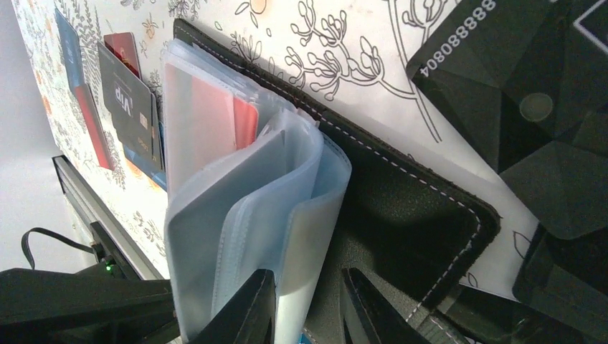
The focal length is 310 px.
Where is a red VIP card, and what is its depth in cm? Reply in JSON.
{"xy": [83, 94], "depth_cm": 29.9}
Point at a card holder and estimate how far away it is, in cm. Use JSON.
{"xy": [416, 228], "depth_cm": 8.8}
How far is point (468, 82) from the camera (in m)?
0.070
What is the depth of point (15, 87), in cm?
46.9
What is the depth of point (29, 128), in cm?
50.3
